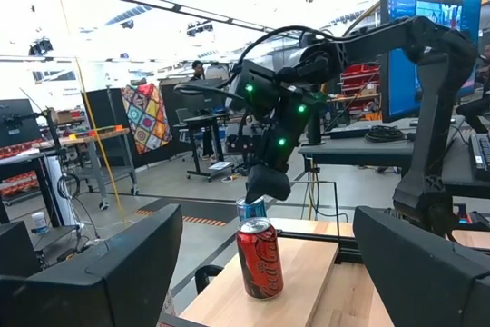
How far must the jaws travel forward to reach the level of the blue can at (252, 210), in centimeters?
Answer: The along-axis distance from the fingertips to the blue can at (252, 210) works out to 37.8 centimeters.
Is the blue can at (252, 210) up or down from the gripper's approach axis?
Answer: In the tool frame, pointing straight at the blue can at (252, 210) requires the gripper to move down.
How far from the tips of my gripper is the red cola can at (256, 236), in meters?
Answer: The separation between the fingertips and the red cola can at (256, 236) measures 0.354 meters.
